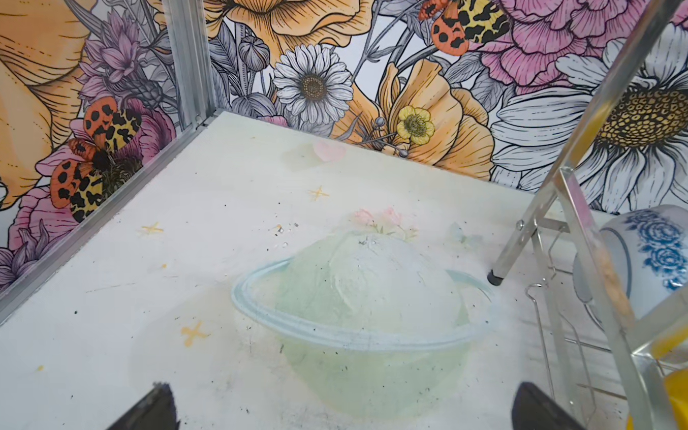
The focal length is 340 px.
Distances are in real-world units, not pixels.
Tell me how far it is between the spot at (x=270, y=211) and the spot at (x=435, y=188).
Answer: 23.8 centimeters.
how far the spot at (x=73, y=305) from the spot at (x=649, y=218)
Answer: 48.8 centimeters.
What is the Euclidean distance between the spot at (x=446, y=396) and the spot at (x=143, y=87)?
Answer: 51.0 centimeters.
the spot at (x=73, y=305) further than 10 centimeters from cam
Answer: Yep.
